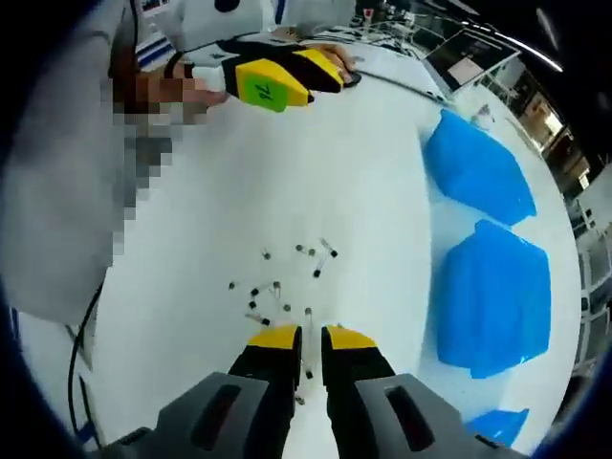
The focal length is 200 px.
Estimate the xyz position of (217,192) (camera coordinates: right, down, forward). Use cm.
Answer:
(-8.9, -3.6, 17.3)

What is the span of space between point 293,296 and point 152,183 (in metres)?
0.202

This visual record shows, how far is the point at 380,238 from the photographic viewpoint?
16.5cm

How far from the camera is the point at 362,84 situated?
0.289 m

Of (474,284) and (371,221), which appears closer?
(474,284)

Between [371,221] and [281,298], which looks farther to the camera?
[371,221]

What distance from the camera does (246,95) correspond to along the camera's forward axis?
0.319 feet

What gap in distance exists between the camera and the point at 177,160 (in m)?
0.189

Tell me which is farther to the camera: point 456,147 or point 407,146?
point 407,146

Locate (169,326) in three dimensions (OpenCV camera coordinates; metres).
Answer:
(-0.116, 0.078, 0.121)

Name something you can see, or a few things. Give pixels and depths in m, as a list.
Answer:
- table [316,172]: 0.189 m
- resistors [277,284]: 0.144 m

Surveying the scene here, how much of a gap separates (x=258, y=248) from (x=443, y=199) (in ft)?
0.652

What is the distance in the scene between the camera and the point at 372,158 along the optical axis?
0.204m

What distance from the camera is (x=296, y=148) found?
201 mm

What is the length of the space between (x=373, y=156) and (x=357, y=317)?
16.6 centimetres

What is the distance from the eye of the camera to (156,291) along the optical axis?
13.1 centimetres

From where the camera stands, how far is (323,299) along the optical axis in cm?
14.1

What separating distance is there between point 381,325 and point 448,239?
0.112 metres
